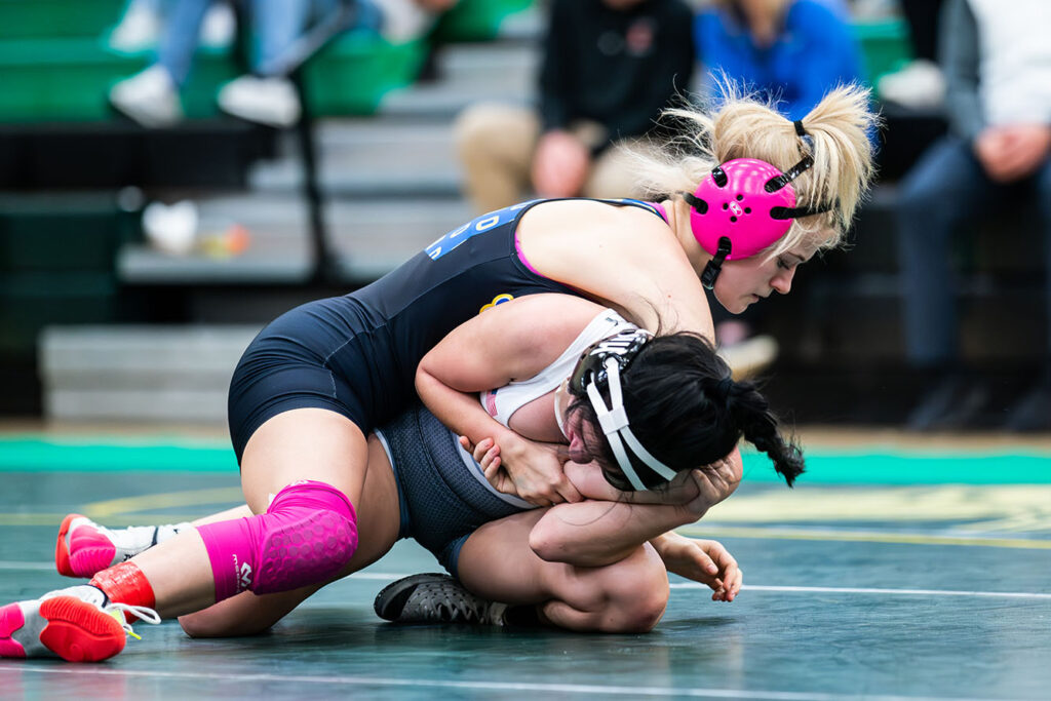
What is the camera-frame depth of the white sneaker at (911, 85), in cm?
1280.5
